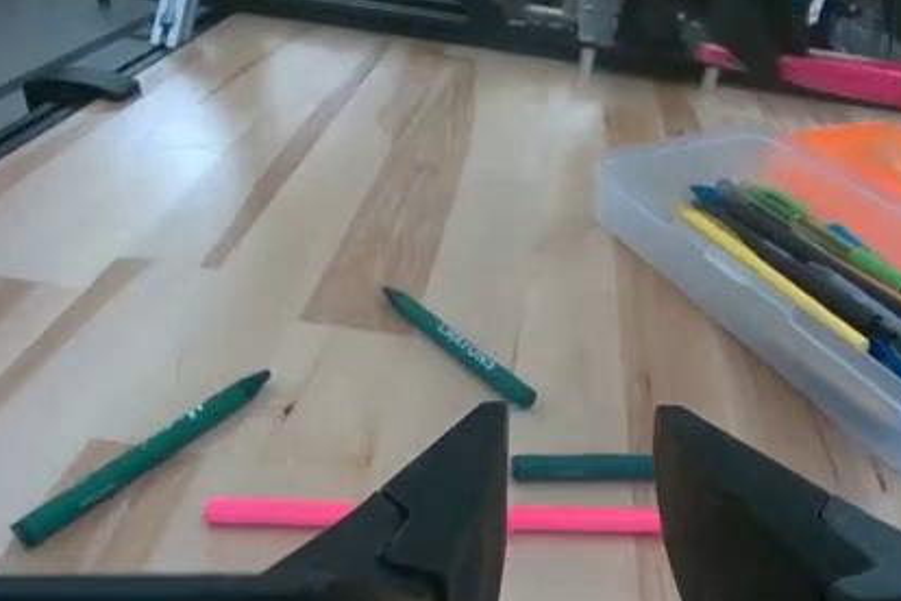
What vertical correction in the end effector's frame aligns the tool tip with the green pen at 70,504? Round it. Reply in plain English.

The gripper should go 7cm down.

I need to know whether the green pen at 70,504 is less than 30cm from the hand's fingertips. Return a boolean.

True

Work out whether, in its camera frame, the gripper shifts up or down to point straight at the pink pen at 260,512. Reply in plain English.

It's down.

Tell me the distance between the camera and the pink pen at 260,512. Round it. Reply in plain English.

Estimated at 21cm.

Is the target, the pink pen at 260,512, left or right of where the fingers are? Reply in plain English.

Left, as far as I can tell.

